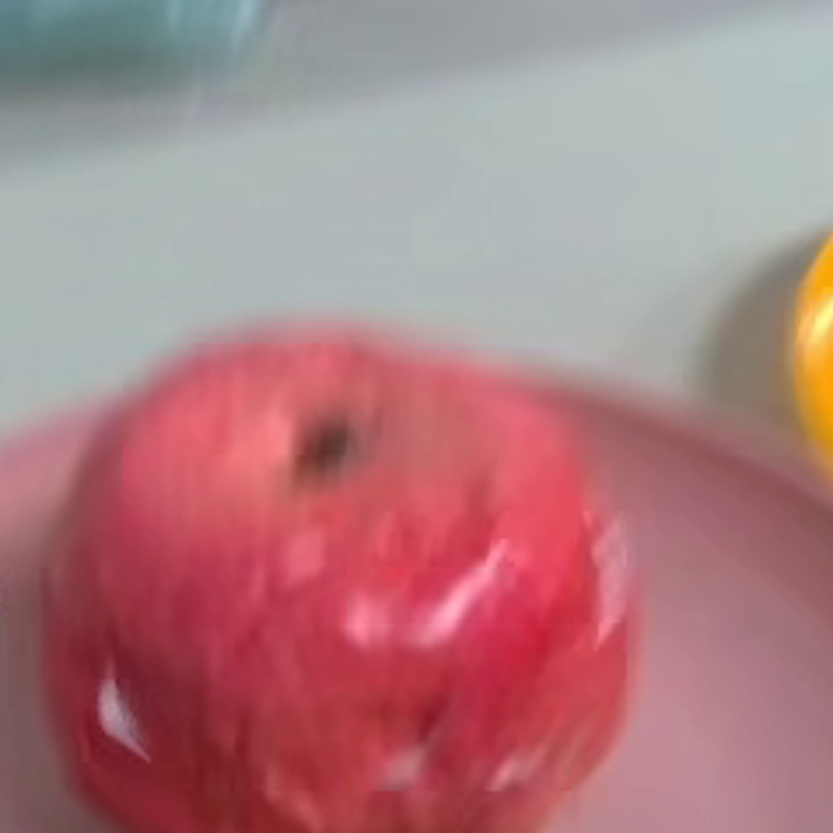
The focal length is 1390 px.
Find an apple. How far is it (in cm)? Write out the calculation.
Position in the image: (341, 617)
Edges: (43, 630), (635, 630)
Apparent size = 635 - 43 = 592 px
Real size ≈ 7.7 cm
Distance from the camera = focal length · real size / apparent size = 1390 · 7.7 / 592 = 18.1 cm
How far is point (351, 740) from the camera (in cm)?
16.4
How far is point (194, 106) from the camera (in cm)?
38.9
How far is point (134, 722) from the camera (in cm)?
16.7
